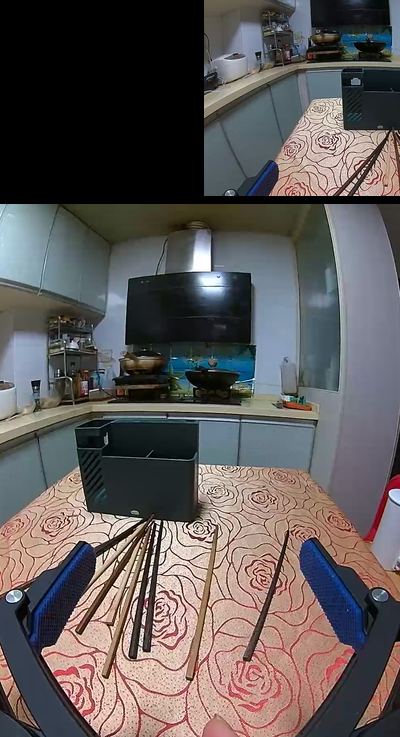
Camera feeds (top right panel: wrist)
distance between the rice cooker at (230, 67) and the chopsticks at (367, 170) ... 1069 mm
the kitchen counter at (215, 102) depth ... 559 mm
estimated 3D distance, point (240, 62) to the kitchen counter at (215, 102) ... 590 mm
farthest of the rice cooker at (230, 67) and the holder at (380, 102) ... the rice cooker
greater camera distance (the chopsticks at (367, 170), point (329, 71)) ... point (329, 71)
